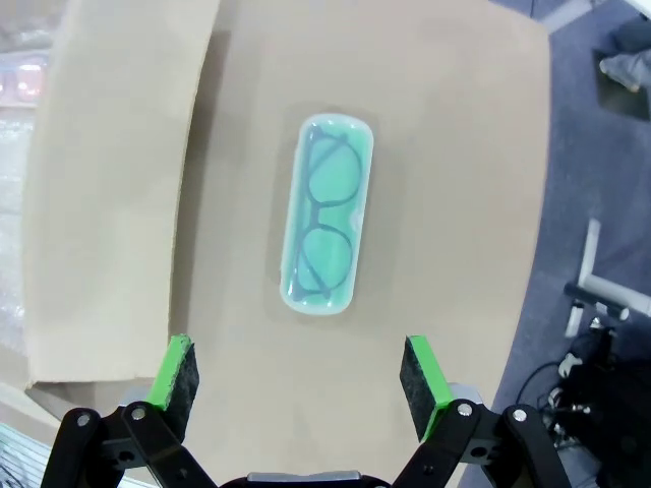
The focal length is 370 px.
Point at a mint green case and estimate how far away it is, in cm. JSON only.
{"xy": [328, 216], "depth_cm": 29.1}
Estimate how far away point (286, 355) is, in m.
0.332
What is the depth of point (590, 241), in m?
1.206
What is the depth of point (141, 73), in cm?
23.7
